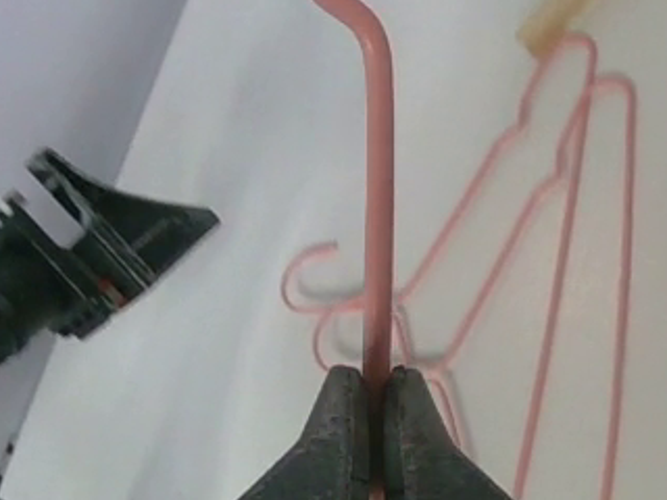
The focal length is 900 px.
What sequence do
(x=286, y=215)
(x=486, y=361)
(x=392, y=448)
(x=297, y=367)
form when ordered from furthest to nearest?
(x=286, y=215), (x=297, y=367), (x=486, y=361), (x=392, y=448)

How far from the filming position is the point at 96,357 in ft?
2.64

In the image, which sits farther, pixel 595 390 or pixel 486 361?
pixel 486 361

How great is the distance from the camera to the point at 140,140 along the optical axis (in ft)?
2.88

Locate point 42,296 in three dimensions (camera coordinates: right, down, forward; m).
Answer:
(-0.169, 0.028, 0.535)

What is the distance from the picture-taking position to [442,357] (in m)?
0.59

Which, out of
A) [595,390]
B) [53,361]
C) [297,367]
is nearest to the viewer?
[595,390]

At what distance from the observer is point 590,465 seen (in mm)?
502

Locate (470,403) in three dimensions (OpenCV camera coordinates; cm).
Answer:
(8.7, 9.7, 56.1)

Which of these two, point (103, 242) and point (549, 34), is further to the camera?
point (549, 34)

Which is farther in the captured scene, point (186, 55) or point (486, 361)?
point (186, 55)

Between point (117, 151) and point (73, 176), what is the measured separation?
1.460ft

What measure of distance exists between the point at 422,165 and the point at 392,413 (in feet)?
1.79

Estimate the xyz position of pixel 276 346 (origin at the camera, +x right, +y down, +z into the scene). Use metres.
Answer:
(-0.042, 0.073, 0.680)

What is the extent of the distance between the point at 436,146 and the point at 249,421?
245 millimetres

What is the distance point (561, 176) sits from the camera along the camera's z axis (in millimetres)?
579

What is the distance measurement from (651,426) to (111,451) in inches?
17.77

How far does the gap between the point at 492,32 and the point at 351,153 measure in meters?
0.14

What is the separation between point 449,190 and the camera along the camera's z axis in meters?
0.63

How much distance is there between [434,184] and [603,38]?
15.1 centimetres

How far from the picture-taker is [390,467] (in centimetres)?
9.8

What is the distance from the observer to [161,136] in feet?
2.81

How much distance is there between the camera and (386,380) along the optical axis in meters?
0.13
